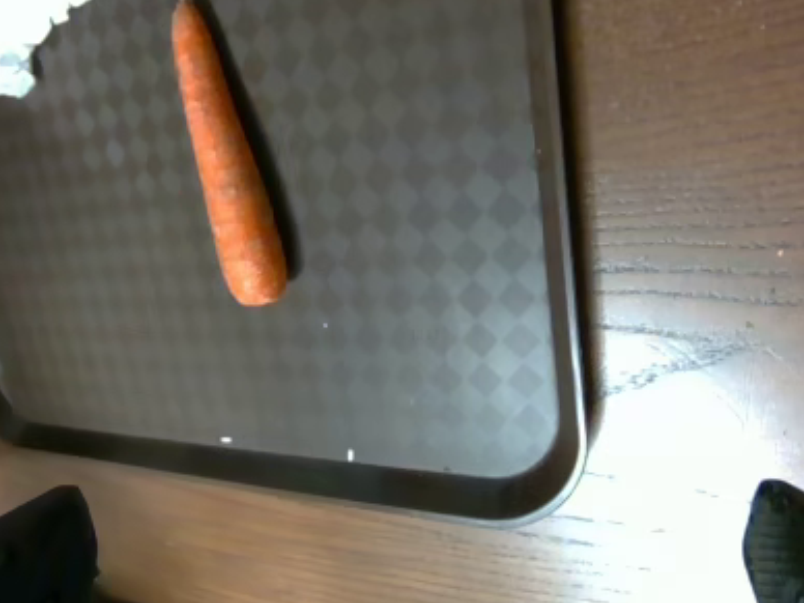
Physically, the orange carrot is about 14 centimetres in length.
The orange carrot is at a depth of 30 centimetres.
